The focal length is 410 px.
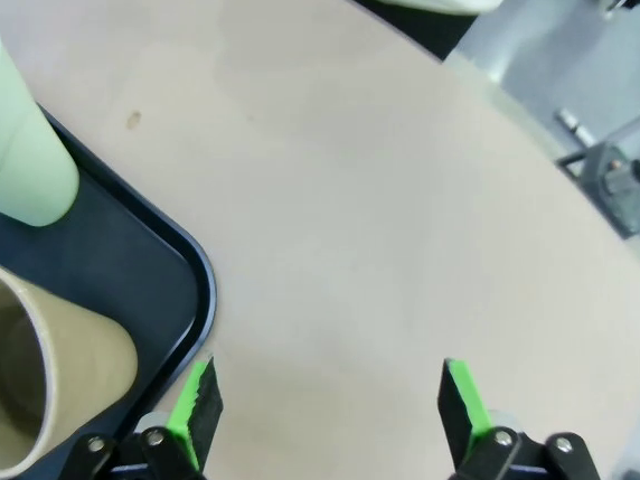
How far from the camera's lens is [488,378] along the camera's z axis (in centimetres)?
30.7

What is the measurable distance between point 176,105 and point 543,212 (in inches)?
13.80

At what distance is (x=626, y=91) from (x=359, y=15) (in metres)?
2.307

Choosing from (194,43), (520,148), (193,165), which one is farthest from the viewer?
(520,148)

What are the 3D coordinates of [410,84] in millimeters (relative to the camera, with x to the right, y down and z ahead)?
(84, -148, 358)

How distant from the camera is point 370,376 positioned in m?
0.290

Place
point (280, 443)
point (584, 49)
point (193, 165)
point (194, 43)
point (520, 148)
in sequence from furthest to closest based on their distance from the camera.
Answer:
point (584, 49), point (520, 148), point (194, 43), point (193, 165), point (280, 443)

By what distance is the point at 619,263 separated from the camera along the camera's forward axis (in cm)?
36.5

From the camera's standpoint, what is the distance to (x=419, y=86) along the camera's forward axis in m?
0.359

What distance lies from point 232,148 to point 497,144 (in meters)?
0.247

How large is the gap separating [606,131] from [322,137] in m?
1.986

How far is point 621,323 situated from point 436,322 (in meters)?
0.239

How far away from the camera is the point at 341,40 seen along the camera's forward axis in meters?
0.356

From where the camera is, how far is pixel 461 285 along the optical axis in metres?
0.320

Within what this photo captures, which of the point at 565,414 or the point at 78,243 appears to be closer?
the point at 78,243

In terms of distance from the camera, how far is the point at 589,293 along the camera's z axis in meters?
0.346

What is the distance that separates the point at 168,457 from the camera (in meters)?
0.083

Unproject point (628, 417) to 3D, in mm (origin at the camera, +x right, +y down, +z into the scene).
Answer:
(346, 195, 327)

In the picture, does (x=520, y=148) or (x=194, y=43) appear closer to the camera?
(x=194, y=43)

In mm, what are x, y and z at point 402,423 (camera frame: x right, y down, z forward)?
(63, 141, 286)

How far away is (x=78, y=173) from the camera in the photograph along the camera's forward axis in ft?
0.918

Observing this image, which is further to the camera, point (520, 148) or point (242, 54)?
point (520, 148)

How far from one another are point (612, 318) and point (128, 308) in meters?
0.459
